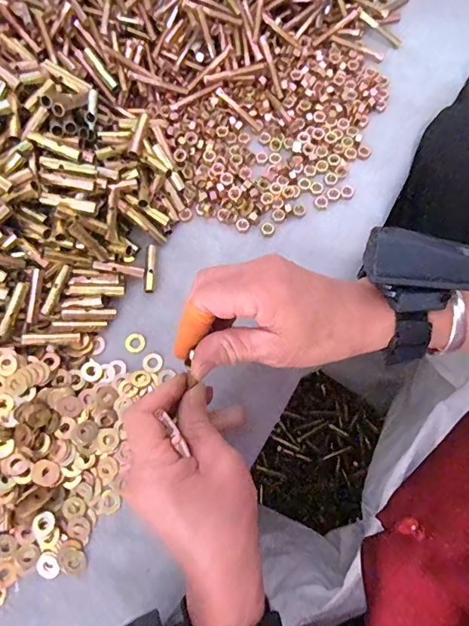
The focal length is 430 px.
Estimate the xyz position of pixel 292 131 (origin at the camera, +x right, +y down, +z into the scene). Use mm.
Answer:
(56, -175, 418)

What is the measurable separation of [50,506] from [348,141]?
0.405m

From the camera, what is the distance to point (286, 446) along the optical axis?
2.109ft

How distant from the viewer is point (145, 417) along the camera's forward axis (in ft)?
0.871

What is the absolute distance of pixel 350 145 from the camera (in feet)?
1.355

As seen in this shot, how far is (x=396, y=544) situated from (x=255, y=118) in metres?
0.376

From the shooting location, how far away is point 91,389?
0.348 m

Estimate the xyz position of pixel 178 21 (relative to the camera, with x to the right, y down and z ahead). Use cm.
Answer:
(-5.3, -27.3, 40.5)

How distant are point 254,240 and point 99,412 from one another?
197 millimetres

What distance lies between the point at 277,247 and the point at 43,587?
0.323m

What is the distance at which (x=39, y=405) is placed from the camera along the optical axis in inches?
13.06

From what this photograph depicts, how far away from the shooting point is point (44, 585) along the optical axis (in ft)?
1.030

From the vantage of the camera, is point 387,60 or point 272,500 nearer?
point 387,60

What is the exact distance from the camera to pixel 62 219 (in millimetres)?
338

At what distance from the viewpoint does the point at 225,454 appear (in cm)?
27.2

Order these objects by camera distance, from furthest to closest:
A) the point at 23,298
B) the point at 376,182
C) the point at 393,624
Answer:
the point at 376,182
the point at 23,298
the point at 393,624

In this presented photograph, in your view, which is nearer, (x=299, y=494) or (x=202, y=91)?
(x=202, y=91)

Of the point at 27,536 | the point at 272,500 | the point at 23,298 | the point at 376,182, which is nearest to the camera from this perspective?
the point at 27,536

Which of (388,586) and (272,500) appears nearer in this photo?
(388,586)

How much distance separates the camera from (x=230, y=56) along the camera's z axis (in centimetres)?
41.6

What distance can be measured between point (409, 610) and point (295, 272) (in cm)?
20.4

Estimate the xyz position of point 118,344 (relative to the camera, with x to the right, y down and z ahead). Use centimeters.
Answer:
(-9.8, 2.6, 36.6)

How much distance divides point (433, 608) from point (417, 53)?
0.481m
